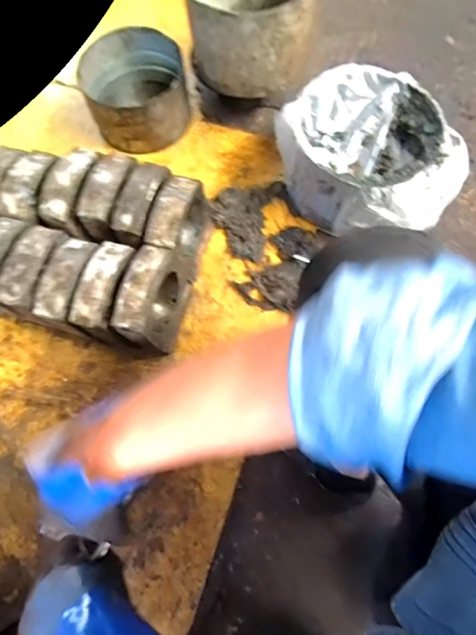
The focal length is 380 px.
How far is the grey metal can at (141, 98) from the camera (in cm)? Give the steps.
Endpoints: (133, 26), (134, 154)
True size: about 32.9 cm
Size in pixels = sqrt((134 - 133)^2 + (154 - 26)^2) = 128 px
Distance from the camera = focal length * true size / size in pixels = 380 * 32.9 / 128 = 97.7 cm
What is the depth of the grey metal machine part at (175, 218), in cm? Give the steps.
Endpoints: (189, 178), (170, 249)
True size: about 15.4 cm
Size in pixels = sqrt((189 - 170)^2 + (249 - 178)^2) = 73 px
Distance from the camera = focal length * true size / size in pixels = 380 * 15.4 / 73 = 80.2 cm
